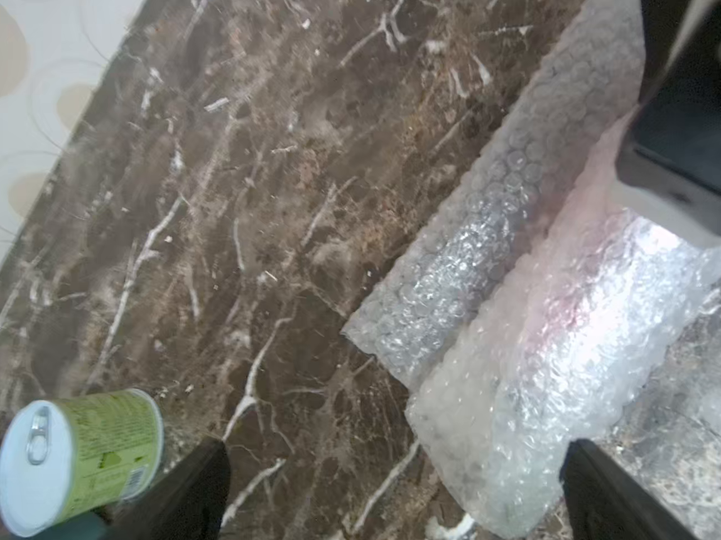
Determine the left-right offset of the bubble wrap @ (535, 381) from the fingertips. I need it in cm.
It comes to 5.4 centimeters right.

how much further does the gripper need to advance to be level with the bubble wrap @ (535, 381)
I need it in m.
Close to 0.046 meters.

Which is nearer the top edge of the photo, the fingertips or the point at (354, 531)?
The fingertips are nearer the top of the photo than the point at (354, 531).

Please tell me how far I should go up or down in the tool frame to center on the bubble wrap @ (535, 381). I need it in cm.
Move 2.0 centimeters down.

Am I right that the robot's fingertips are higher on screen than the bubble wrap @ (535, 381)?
No.

